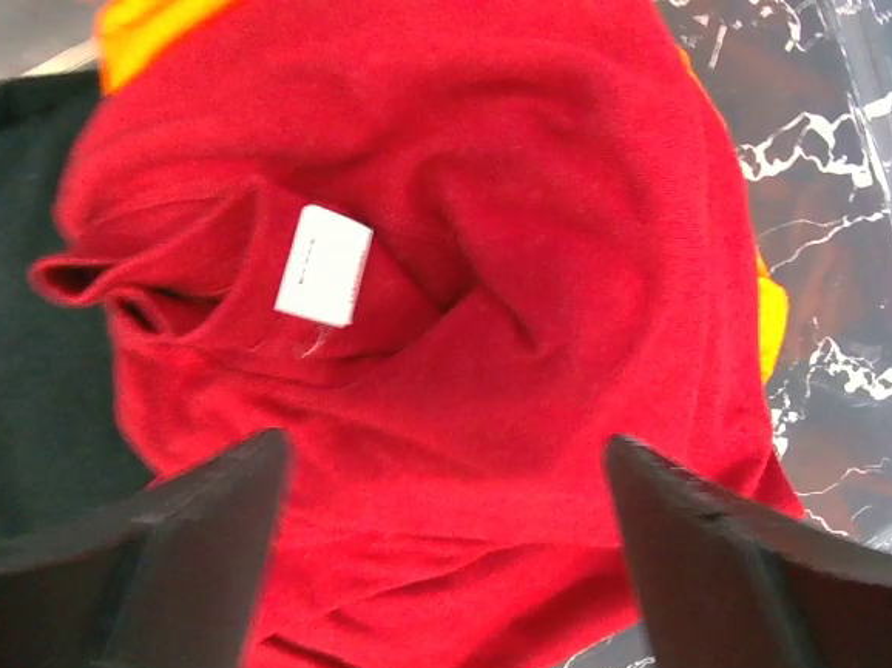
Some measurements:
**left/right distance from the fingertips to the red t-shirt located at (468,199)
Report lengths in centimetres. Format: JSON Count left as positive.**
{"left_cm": -0.5}

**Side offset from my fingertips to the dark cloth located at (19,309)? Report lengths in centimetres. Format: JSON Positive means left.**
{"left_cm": 13.9}

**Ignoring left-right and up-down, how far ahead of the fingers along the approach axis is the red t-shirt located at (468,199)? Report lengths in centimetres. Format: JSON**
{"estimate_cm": 6.3}

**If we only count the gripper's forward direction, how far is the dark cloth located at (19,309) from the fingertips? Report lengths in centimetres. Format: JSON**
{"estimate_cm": 5.8}

